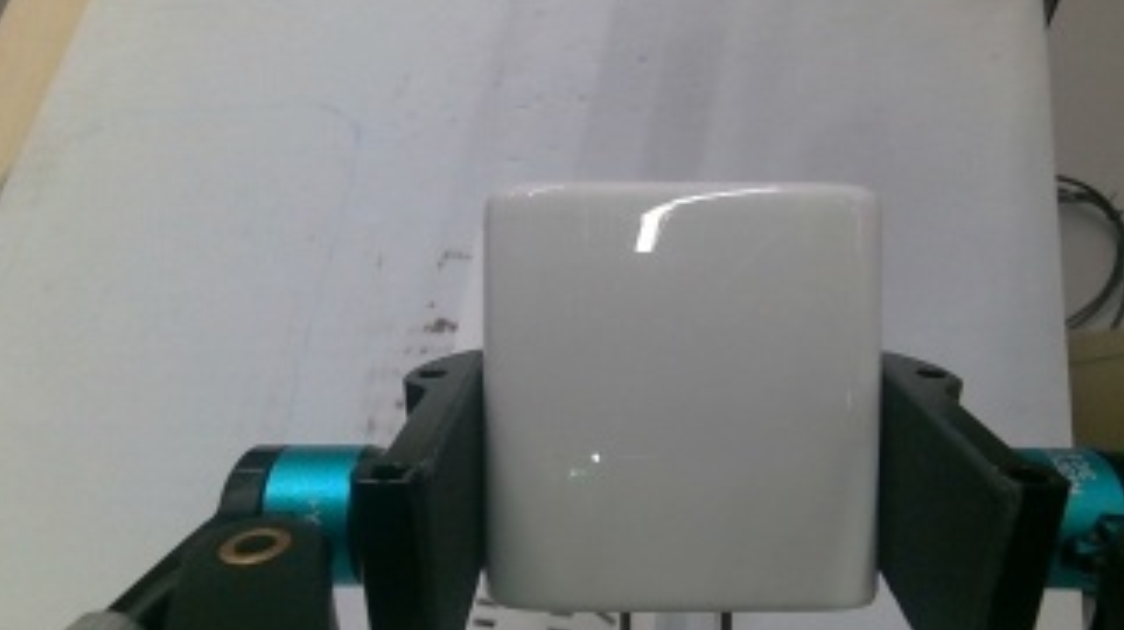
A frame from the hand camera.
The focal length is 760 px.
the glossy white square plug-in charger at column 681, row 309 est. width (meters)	0.05
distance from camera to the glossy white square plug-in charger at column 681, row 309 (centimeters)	10
